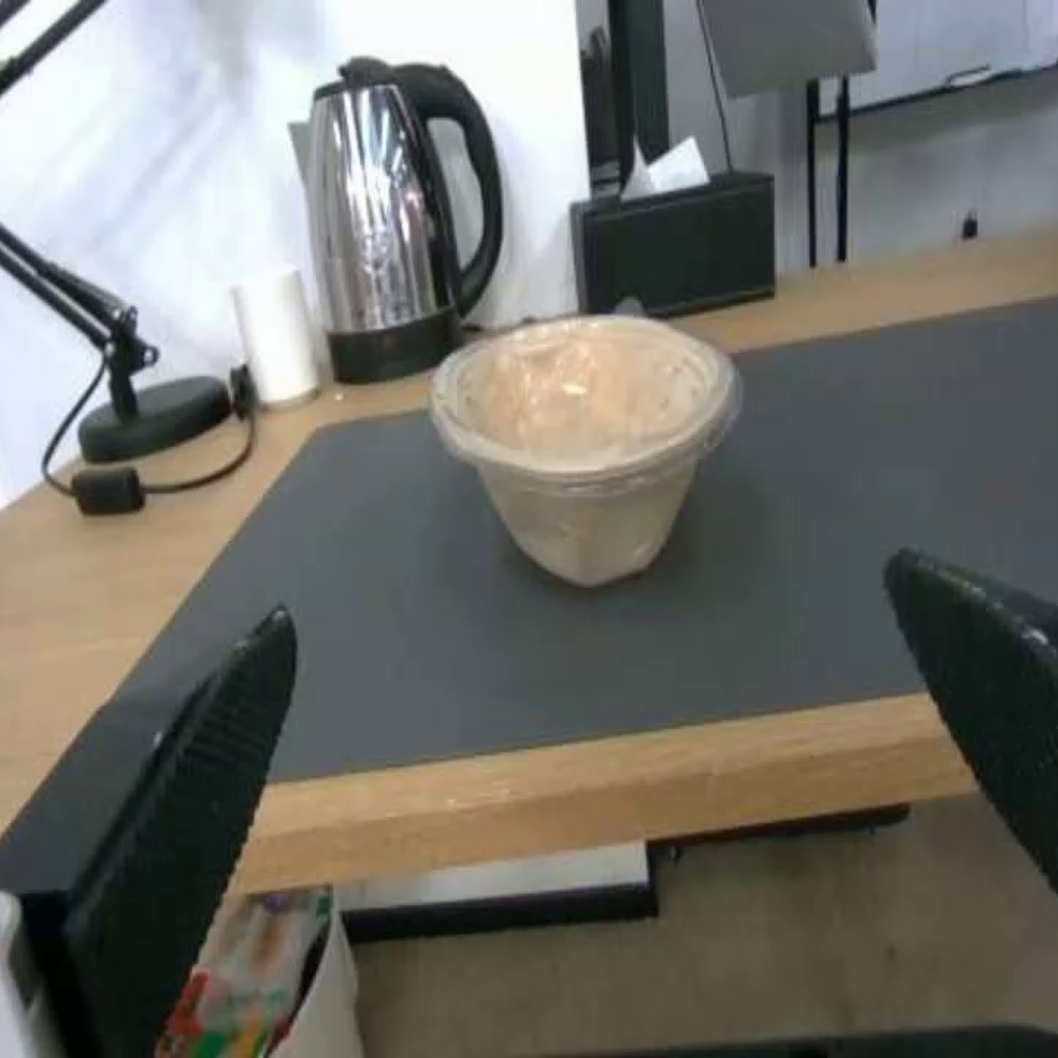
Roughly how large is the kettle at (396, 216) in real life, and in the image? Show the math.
Actual size ≈ 20.0 cm
Edges: (310, 225), (502, 206)
Size in pixels = √((502 - 310)² + (225 - 206)²) = 193 px
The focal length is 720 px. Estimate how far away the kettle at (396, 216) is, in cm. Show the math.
Depth = focal length × actual size / size in pixels = 720 × 20.0 / 193 = 74.6 cm
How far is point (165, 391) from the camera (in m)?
0.735
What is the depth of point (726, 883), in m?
1.257
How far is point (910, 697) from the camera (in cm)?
24.1
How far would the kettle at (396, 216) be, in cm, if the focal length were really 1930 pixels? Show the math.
Depth = focal length × actual size / size in pixels = 1930 × 20.0 / 193 = 200.0 cm
